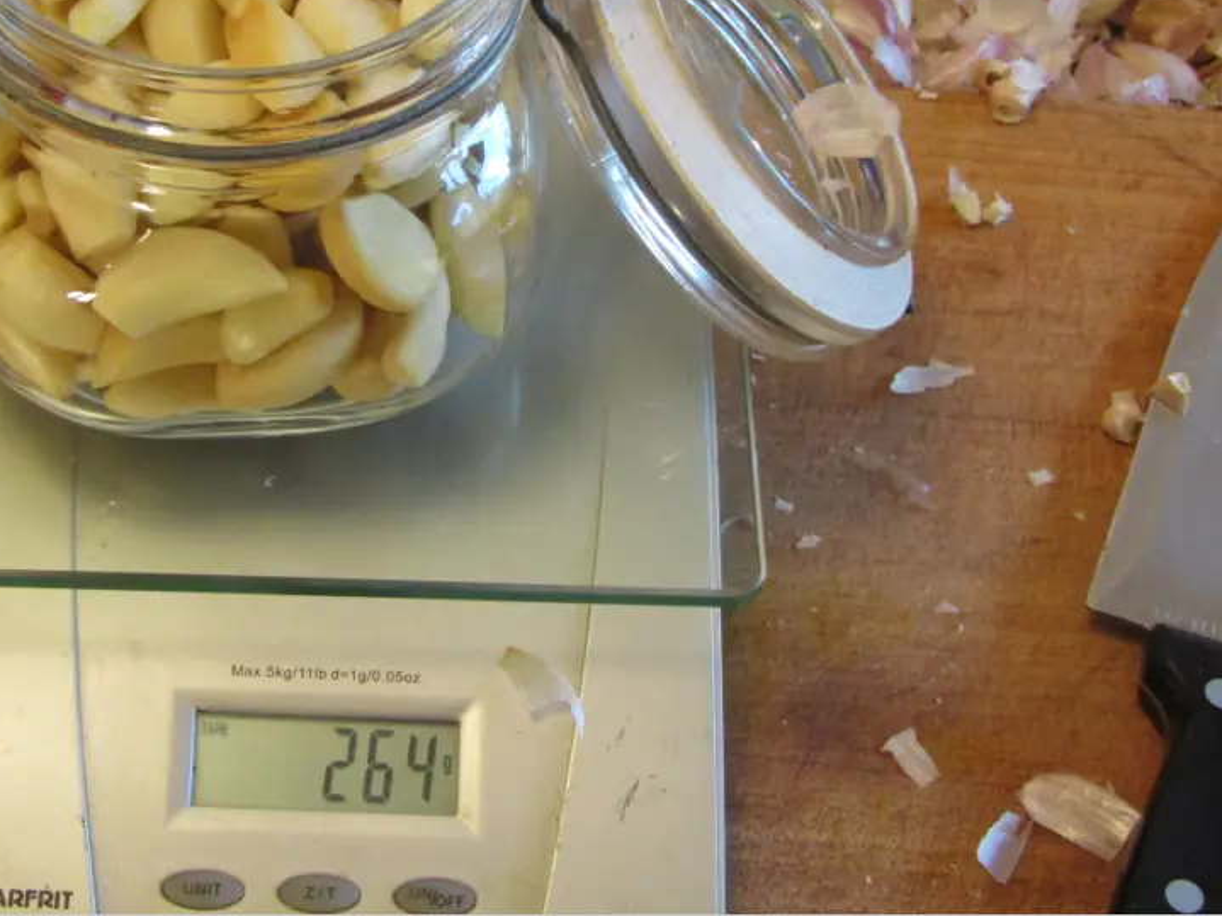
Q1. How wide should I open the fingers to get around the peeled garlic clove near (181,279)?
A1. 0.6 inches

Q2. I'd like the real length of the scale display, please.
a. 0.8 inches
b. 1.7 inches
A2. b

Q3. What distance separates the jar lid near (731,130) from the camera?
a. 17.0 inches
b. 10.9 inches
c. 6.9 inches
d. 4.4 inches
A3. a

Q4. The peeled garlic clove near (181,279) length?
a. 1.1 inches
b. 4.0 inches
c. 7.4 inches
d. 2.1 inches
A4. a

